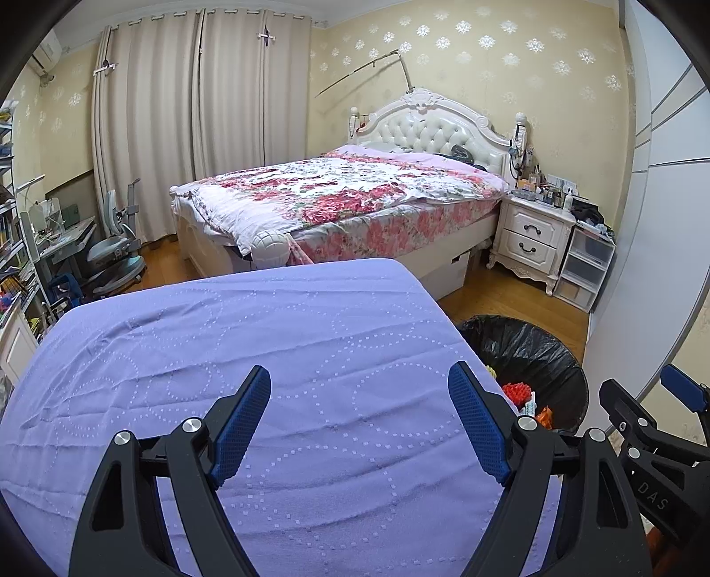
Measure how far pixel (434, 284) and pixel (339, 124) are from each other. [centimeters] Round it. Just about 255 cm.
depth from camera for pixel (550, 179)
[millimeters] Depth: 1537 mm.
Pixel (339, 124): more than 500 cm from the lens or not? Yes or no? No
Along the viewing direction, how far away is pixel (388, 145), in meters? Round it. Pixel (388, 145) sits about 2.28 m away.
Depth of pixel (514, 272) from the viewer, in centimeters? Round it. It's 170 cm away.
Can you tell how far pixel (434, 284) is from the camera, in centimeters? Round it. 138 cm from the camera.
